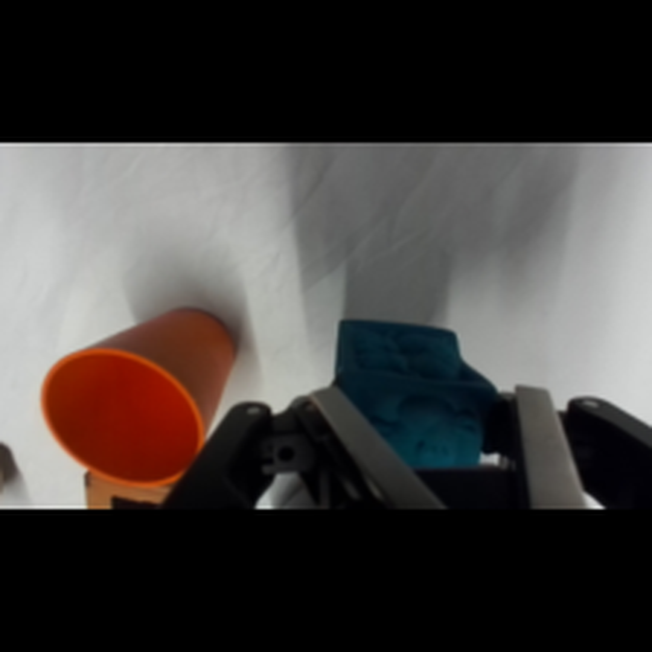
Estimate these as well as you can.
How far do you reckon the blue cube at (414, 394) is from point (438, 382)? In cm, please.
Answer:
0.9 cm
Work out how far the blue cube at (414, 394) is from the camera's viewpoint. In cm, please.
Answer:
12.1 cm
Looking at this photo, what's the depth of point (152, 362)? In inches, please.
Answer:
6.0 in
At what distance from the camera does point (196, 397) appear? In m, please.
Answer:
0.162 m
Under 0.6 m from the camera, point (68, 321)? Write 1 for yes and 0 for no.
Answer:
1
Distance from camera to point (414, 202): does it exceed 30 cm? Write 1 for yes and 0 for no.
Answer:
0
